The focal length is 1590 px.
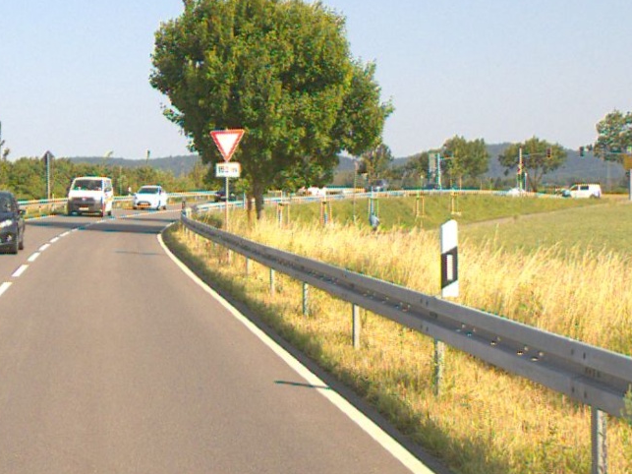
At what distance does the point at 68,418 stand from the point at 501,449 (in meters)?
3.00

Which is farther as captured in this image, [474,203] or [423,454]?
[474,203]

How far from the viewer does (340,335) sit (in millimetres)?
16849

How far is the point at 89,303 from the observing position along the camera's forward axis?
70.4 feet

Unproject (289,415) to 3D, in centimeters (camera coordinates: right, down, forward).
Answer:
(-19, 118, 1107)

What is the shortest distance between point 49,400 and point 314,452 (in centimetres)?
274

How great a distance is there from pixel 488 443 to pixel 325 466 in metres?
1.03

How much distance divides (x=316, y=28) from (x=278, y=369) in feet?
142

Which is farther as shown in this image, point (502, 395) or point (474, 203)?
point (502, 395)

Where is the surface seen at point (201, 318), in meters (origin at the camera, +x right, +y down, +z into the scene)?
(-1.39, 0.94, 19.30)

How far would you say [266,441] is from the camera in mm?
9912

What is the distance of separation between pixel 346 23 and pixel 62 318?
1617 inches

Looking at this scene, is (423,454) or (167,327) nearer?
(423,454)

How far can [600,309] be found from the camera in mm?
15125

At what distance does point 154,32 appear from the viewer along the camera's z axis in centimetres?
6023

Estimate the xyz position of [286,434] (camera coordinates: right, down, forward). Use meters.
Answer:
(-0.19, 1.19, 10.17)

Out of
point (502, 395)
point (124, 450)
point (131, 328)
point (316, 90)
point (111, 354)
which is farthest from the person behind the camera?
point (316, 90)

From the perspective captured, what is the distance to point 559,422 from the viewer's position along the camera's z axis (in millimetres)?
11348

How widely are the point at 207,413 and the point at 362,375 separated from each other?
259 cm

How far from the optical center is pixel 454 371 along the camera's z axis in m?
14.7

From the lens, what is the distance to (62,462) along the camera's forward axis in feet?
29.0

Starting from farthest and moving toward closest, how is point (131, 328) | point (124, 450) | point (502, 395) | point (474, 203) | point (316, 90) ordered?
point (316, 90) → point (131, 328) → point (502, 395) → point (474, 203) → point (124, 450)

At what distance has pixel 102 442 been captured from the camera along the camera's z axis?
968 centimetres
